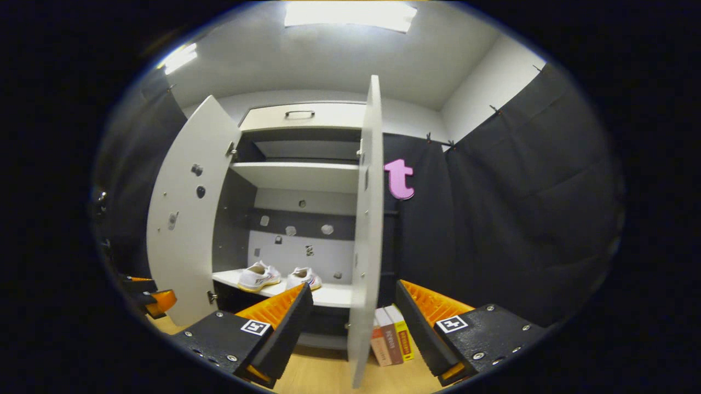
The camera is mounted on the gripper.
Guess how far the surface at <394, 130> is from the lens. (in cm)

The surface at <394, 130> sits about 164.3 cm away.

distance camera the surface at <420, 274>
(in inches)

Estimated at 30.8 in.

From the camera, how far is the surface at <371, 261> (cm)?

Around 17.8 cm.

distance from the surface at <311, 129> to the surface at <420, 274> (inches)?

I get 35.4 in.

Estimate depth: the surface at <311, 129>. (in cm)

Roughly 55.2 cm from the viewpoint.

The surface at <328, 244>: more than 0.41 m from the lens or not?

yes

